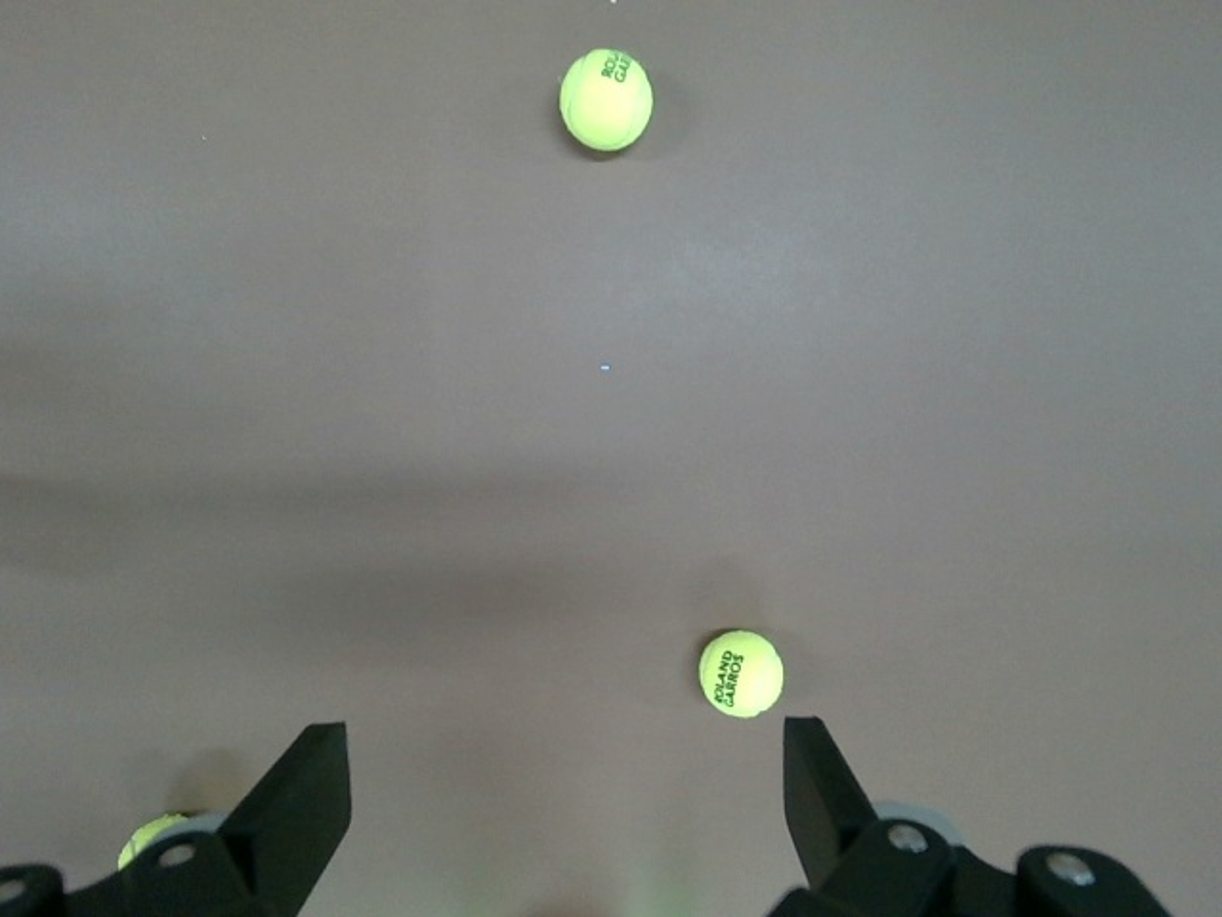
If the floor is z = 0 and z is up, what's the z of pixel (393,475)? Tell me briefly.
Its height is 0.0 cm.
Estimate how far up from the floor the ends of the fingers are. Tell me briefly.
The drop is 45.9 cm.
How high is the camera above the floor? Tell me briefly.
The camera is at 61.2 cm.
